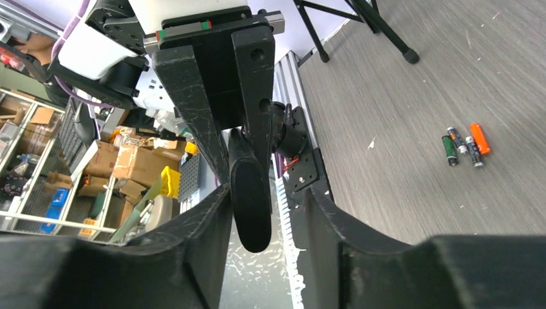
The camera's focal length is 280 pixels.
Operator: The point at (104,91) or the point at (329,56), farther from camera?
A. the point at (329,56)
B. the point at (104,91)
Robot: A
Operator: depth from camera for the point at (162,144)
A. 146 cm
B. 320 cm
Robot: B
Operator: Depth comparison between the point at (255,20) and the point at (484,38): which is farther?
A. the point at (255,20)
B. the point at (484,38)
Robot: B
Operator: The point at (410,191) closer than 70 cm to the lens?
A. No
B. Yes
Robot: B
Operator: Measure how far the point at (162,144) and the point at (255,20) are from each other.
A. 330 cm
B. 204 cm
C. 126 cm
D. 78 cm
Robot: A
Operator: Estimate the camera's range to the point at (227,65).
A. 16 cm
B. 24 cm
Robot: A
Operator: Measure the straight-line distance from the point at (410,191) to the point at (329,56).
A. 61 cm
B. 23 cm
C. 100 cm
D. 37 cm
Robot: D
